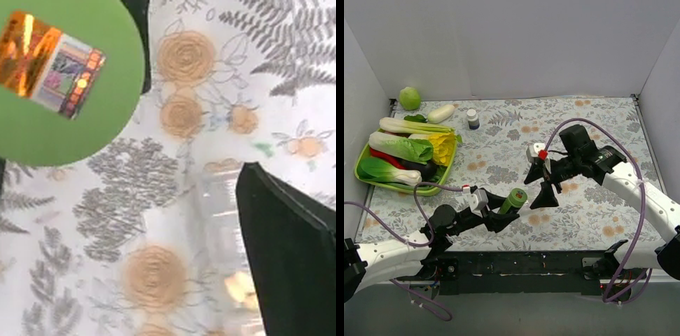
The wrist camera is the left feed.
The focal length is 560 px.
Range to the spot at <179, 130>? Reply in plain English. Answer: Its depth is about 14.6 in.
depth of the pill strip seen at <229, 247>
Reply in plain English. Answer: Roughly 14.1 in.
How much distance separates the camera from the spot at <184, 232>? Reply in plain English. Answer: 14.2 in or so.
